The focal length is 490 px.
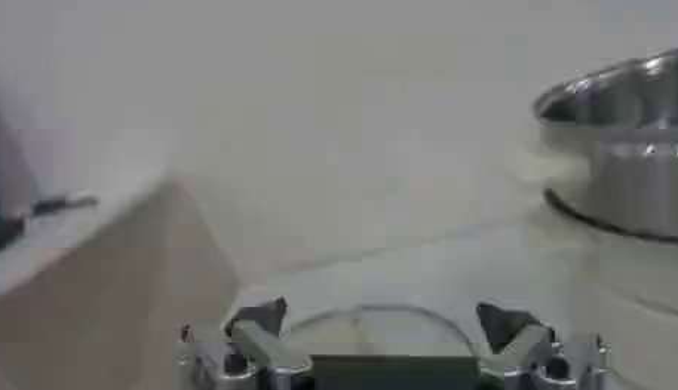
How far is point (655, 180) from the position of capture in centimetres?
29.1

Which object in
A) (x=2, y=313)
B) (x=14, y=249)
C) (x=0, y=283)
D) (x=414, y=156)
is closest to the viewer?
(x=0, y=283)

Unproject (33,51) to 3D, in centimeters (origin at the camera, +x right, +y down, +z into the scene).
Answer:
(-44.8, -21.1, 73.8)

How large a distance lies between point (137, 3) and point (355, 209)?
42.6 centimetres

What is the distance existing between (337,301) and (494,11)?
0.442 meters

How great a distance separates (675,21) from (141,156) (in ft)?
2.555

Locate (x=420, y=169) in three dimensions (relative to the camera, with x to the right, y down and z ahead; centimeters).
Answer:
(12.1, -3.7, 71.6)

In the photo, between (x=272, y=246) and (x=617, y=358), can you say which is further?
(x=272, y=246)

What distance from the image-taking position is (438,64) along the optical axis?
0.671 m

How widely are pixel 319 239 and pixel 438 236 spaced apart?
0.601ft

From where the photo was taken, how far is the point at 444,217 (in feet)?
2.401

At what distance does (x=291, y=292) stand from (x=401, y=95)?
1.066 feet

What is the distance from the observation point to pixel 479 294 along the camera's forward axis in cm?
57.2

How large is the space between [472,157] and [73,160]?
612 millimetres

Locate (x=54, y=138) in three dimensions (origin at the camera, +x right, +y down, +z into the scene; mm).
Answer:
(-438, -87, 775)

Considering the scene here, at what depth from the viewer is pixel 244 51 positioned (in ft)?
2.292

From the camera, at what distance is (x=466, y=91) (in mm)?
676

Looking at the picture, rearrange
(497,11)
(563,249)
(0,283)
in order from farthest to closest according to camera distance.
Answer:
1. (497,11)
2. (0,283)
3. (563,249)

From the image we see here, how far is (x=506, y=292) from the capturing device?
559mm

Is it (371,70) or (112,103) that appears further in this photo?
(112,103)

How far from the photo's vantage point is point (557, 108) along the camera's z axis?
1.454ft

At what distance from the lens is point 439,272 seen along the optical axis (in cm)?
64.8
